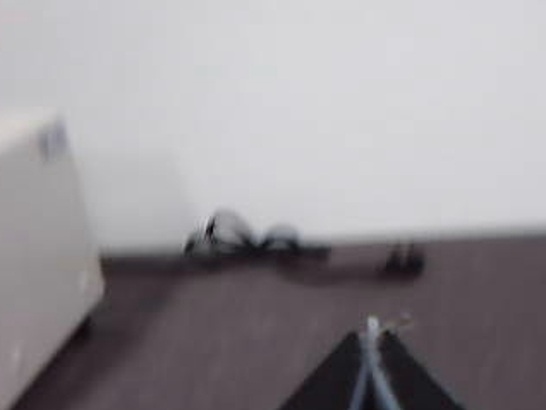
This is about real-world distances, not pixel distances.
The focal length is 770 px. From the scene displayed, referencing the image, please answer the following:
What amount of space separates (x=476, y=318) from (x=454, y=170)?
210 mm

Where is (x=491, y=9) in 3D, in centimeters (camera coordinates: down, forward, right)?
(-19.5, 74.7, 21.6)

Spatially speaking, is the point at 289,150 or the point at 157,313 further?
the point at 289,150

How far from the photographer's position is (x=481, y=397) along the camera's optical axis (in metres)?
0.55

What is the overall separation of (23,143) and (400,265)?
35.7 cm

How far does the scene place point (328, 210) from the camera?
0.85 metres

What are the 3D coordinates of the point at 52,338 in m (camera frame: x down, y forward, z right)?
(0.105, 0.635, -0.170)

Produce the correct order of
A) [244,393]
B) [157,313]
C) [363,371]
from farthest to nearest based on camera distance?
1. [157,313]
2. [244,393]
3. [363,371]

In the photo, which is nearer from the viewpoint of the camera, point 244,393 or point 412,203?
point 244,393

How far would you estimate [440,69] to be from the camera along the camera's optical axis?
775mm

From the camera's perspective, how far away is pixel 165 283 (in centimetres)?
80.8

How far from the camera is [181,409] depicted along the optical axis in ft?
1.93

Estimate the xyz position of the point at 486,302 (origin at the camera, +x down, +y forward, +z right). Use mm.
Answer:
(88, 676, 191)

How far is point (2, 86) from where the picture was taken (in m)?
0.85

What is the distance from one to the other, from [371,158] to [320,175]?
59mm

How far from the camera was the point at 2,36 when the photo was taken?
2.718ft

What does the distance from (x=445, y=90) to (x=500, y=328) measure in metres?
0.27

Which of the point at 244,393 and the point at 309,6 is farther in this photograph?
the point at 309,6

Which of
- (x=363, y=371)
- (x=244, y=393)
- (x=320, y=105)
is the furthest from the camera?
(x=320, y=105)

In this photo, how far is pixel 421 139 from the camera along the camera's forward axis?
2.640 ft

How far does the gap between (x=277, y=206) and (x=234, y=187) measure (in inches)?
2.00

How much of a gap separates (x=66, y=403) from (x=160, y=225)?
297 mm

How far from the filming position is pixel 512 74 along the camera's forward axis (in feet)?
2.51
